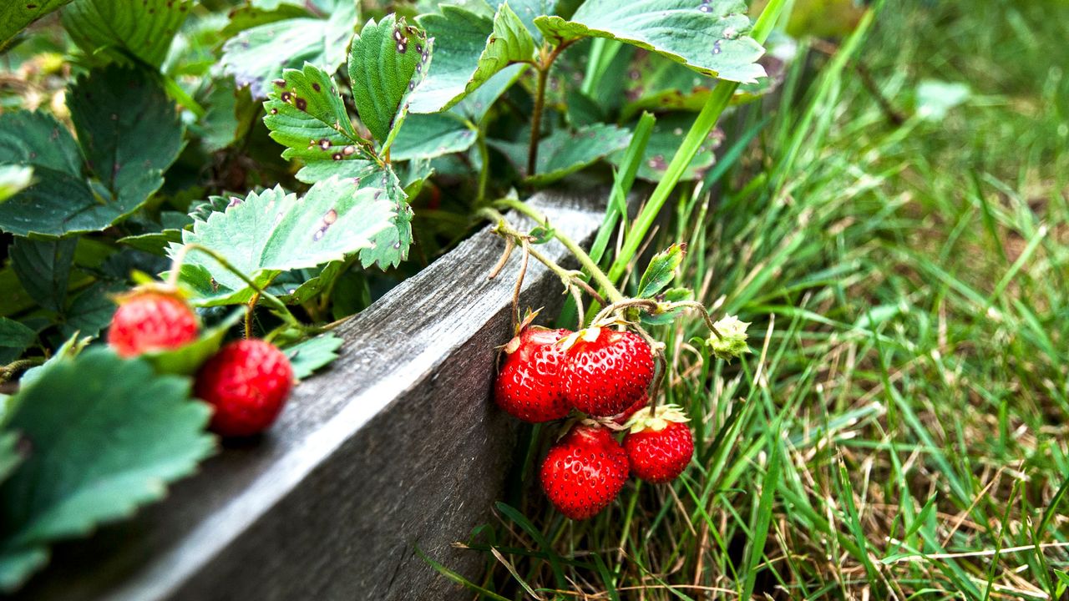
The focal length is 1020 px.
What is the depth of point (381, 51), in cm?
29.3
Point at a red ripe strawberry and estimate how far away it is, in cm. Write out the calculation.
Location: (245, 386)
Edges: (217, 432), (271, 343)
Size in pixels = √((271 − 217)² + (432 − 343)²) = 104 px
Real size ≈ 2.2 cm
Depth = focal length × real size / size in pixels = 1020 × 2.2 / 104 = 21.6 cm
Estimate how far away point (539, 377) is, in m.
0.275
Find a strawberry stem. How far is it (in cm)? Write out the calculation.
Location: (549, 263)
Edges: (477, 213), (603, 303)
Size in pixels = √((603 − 477)² + (303 − 213)²) = 155 px
Real size ≈ 4.6 cm
Depth = focal length × real size / size in pixels = 1020 × 4.6 / 155 = 30.3 cm
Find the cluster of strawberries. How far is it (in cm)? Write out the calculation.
Location: (606, 406)
Edges: (525, 325), (649, 482)
Size in pixels = √((649 − 525)² + (482 − 325)²) = 200 px
Real size ≈ 5.5 cm
Depth = focal length × real size / size in pixels = 1020 × 5.5 / 200 = 28.1 cm
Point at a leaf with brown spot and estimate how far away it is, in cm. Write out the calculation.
Location: (386, 72)
Edges: (375, 139), (397, 17)
Size in pixels = √((397 − 375)² + (139 − 17)²) = 124 px
Real size ≈ 3.6 cm
Depth = focal length × real size / size in pixels = 1020 × 3.6 / 124 = 29.6 cm
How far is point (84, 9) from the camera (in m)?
0.339
